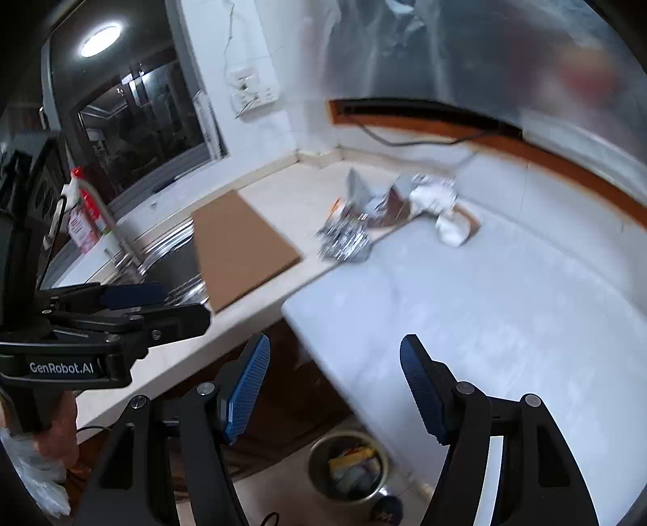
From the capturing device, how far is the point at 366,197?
1.398 ft

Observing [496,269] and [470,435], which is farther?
[496,269]

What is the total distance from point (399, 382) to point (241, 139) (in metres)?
0.783

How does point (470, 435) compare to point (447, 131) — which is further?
point (447, 131)

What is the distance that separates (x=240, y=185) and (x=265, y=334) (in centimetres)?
57.8

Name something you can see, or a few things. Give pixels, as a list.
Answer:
- red-and-white bottle (90, 203)

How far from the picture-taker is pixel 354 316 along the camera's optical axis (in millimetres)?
306

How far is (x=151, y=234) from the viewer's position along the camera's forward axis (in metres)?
0.642

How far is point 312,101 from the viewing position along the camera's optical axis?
57.1 cm

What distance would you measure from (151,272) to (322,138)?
2.007 feet

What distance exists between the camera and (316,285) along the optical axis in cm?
35.6

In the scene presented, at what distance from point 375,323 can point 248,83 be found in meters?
0.760

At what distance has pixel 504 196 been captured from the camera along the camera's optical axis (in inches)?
13.47

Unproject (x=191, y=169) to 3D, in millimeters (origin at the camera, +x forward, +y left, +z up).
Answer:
(686, 484, 370)

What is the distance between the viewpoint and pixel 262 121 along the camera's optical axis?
0.658 meters

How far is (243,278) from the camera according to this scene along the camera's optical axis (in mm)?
390

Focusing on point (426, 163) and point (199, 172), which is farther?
point (199, 172)

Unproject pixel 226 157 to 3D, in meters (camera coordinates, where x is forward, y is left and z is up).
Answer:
(0.675, 0.344, 0.387)
